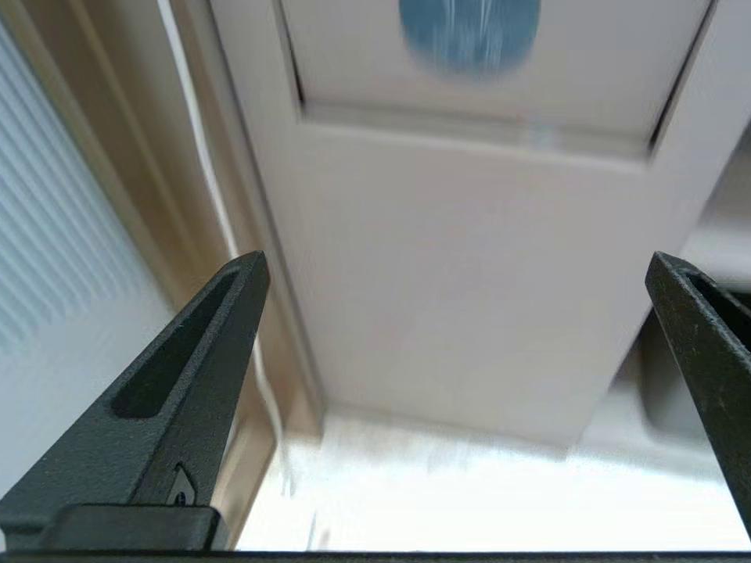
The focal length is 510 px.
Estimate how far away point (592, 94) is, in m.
0.391
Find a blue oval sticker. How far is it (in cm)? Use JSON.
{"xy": [469, 35], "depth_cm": 37.3}
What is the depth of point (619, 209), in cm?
45.2
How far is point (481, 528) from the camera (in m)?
0.749
